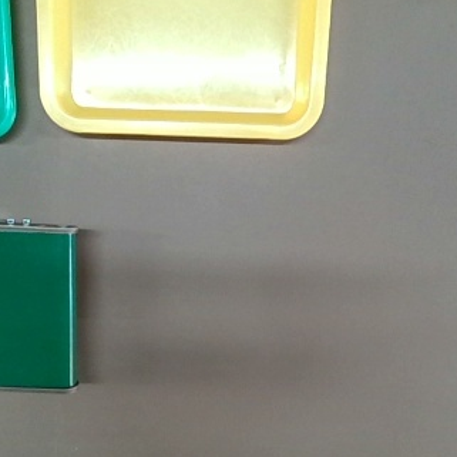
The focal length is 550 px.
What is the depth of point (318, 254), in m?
0.571
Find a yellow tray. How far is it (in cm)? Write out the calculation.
Pixel: (202, 43)
Endpoints: (39, 44), (326, 44)
Size in pixels = 326 − 39 = 287 px
Actual size ≈ 26.4 cm
Depth = focal length × actual size ÷ size in pixels = 550 × 26.4 ÷ 287 = 50.6 cm
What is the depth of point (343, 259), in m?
0.573
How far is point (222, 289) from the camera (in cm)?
57.8
